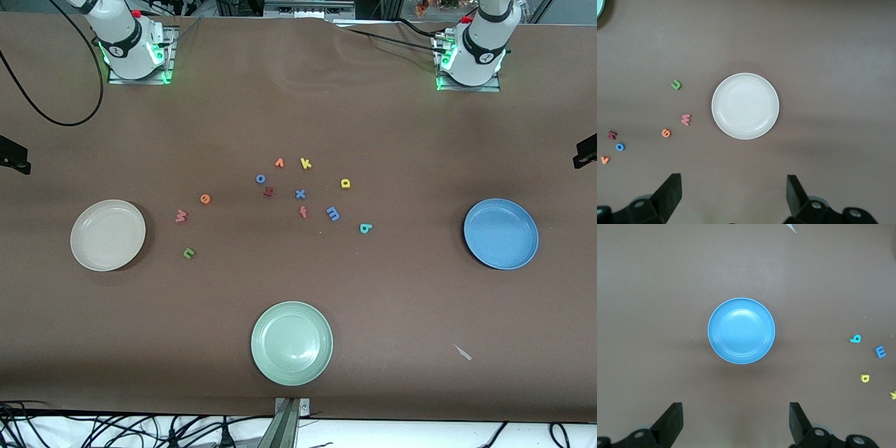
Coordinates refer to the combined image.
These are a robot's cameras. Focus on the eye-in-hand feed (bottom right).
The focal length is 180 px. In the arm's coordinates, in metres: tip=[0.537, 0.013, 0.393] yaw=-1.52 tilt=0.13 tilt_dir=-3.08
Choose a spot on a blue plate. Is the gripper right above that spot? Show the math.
Blue plate: at (741, 331)
Going straight down, the gripper lands at: (744, 330)
Error right in the picture ≈ -0.008 m
Error up in the picture ≈ -0.002 m
Picture right, in the arm's axes = (cos(yaw), sin(yaw)) = (cos(-1.52), sin(-1.52)) = (0.051, -0.999)
Picture up, in the arm's axes = (-sin(yaw), cos(yaw)) = (0.999, 0.051)
Move = error right × picture right + error up × picture up = -0.008 × (0.051, -0.999) + (-0.002) × (0.999, 0.051) = (-0.002, 0.008) m
New position = tip + move = (0.537, 0.013) + (-0.002, 0.008) = (0.535, 0.021) m
Length of the move = √((-0.002)² + 0.008²) = 0.008 m
Lined up (within 0.02 m)? 0.008 < 0.02, so yes
